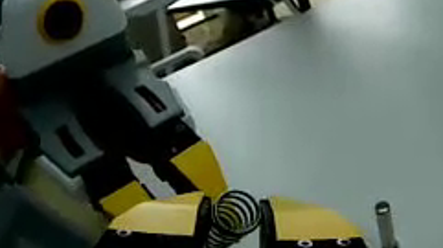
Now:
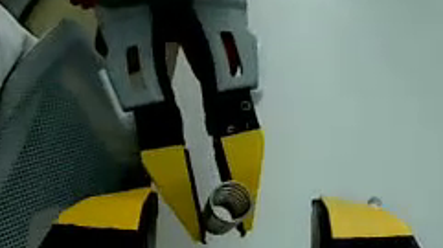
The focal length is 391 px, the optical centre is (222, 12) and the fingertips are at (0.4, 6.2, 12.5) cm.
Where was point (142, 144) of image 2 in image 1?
[98, 195]
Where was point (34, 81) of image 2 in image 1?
out of view
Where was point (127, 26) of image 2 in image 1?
[51, 112]
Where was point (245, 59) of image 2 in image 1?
[165, 99]
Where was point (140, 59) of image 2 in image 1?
[72, 134]
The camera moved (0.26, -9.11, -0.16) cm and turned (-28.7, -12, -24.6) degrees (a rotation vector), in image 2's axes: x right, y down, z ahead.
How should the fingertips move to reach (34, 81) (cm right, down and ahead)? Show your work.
In image 1: out of view, so can't triangulate
Depth by eye ~ 31.8 cm
Right of the camera ~ -16.9 cm
Down from the camera ~ 6.2 cm
Offset = (right, down, depth) - fingertips = (-16.9, 6.2, 31.8) - (0.4, 6.2, 12.5) = (-17.3, 0.0, 19.3) cm
Between the fingers? no
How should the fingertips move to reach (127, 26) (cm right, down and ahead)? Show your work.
In image 1: (51, 112)
Lens distortion: noticeable, but triangulation still works here
Without the rotation = (51, 112) rotated by (28.7, 12, 24.6) degrees = (153, -145)
Shift in y = -145 - 26 = -171 px
Pixels from centre = -145 - 12 = -157 px
Depth = (focal length * move down - pixels from centre * move ahead) / shift = (391 * (-9.11) - (-157) * (-0.16)) / (-171) = (-3562.01 - 25.12) / (-171) = -3587.13 / (-171) = 21.0 cm
Right of the camera = (x - centre x) * depth / focal length = (127 - 222) * 21.0 / 391 = -5.1 cm
Down from the camera = (y - centre y) * depth / focal length = (26 - 12) * 21.0 / 391 = 0.8 cm
Offset = (right, down, depth) - fingertips = (-5.1, 0.8, 21.0) - (0.4, 6.2, 12.5) = (-5.5, -5.4, 8.5) cm
Between the fingers? no
